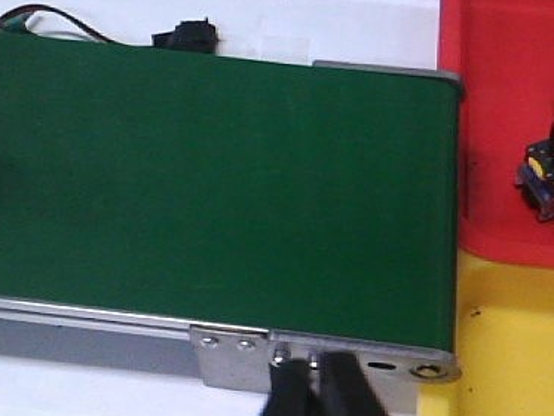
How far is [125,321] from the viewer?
12.19 inches

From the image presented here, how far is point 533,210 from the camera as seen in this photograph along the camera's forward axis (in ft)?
1.325

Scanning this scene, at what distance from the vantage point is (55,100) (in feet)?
1.211

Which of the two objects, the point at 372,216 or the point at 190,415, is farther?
the point at 190,415

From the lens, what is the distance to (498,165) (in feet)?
1.385

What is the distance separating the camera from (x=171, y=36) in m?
0.469

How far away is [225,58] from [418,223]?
0.444 ft

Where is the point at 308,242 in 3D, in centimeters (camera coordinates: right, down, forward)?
(1.4, 1.5, 32.2)

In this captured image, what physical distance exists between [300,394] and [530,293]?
29.5 cm

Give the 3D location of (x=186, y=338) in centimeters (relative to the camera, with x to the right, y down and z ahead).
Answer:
(-3.9, 5.6, 31.7)

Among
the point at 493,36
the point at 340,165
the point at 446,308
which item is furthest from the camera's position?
the point at 493,36

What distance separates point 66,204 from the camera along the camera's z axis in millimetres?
336

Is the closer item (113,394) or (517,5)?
(113,394)

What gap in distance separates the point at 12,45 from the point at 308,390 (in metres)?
0.341

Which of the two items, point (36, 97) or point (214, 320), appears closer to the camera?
point (214, 320)

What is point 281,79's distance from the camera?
1.225ft

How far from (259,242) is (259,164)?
0.043m

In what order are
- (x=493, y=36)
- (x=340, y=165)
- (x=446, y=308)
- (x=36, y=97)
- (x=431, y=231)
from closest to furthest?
(x=446, y=308) → (x=431, y=231) → (x=340, y=165) → (x=36, y=97) → (x=493, y=36)

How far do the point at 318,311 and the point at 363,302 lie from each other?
0.019 m

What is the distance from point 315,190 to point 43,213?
4.82 inches

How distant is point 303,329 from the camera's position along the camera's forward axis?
30.0cm

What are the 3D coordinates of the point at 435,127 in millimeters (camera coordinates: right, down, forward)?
(78, -40, 355)

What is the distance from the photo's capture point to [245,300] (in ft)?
1.010
